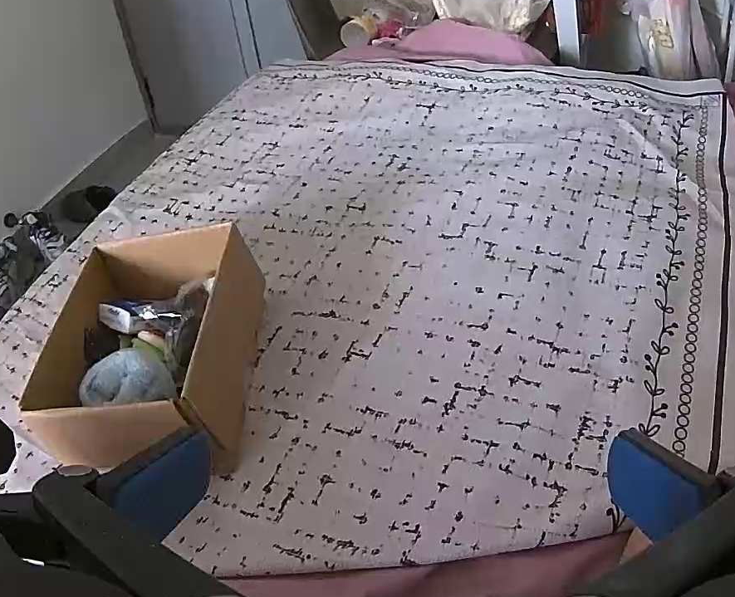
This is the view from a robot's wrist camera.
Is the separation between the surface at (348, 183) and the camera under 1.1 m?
Yes.
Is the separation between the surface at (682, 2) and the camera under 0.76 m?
No.
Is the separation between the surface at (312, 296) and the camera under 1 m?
Yes.
